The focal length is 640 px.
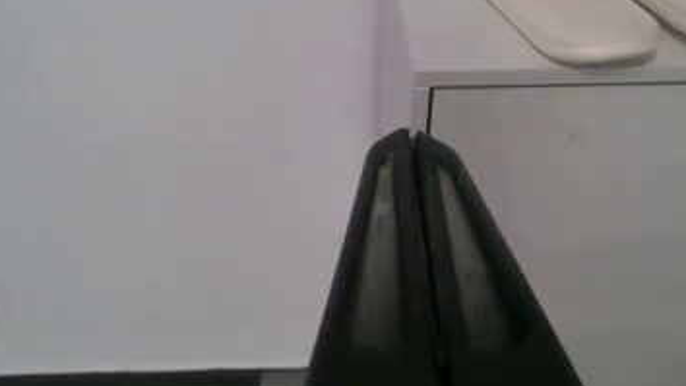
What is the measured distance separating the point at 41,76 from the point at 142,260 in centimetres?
24.2

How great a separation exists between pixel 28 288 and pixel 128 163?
23.8 cm

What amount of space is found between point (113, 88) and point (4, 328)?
1.323 ft

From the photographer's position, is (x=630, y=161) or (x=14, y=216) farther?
(x=14, y=216)

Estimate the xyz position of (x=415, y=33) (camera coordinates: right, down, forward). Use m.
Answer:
(0.036, -0.080, 0.313)

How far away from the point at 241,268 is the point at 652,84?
1.742ft

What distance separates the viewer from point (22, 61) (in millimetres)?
563

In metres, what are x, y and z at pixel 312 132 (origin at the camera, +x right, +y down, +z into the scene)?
(-0.030, -0.060, 0.617)

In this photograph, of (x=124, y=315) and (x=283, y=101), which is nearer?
(x=283, y=101)

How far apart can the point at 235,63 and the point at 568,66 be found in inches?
13.77

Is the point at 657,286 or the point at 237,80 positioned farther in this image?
the point at 237,80

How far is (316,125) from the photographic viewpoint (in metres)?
0.612

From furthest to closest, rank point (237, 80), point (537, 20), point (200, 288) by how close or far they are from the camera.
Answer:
point (200, 288) → point (237, 80) → point (537, 20)

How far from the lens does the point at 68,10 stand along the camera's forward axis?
53.5cm

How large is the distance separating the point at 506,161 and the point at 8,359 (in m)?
0.772

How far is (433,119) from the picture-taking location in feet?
0.996

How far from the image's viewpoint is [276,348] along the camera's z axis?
84.3 cm

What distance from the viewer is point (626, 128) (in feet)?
1.043

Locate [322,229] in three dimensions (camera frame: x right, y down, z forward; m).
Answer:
(-0.023, 0.040, 0.698)

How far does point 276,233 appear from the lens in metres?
0.699

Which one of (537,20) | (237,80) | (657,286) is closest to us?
(537,20)

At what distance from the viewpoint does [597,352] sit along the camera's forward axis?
1.488 feet

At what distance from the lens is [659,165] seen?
336mm
